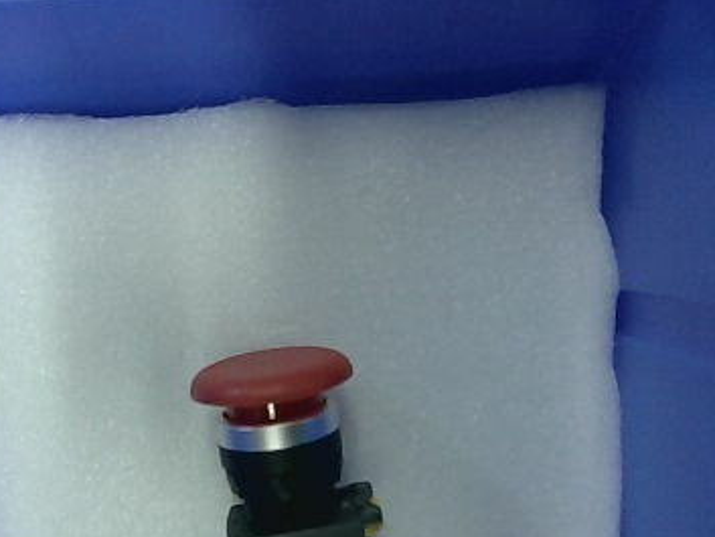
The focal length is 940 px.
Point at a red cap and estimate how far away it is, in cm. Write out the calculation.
Location: (266, 386)
Edges: (191, 396), (352, 375)
Size in pixels = sqrt((352 - 191)^2 + (396 - 375)^2) = 162 px
Actual size: about 3.7 cm
Depth = focal length * actual size / size in pixels = 940 * 3.7 / 162 = 21.5 cm
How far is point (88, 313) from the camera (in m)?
0.240
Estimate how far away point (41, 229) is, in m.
0.237
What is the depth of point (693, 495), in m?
0.204
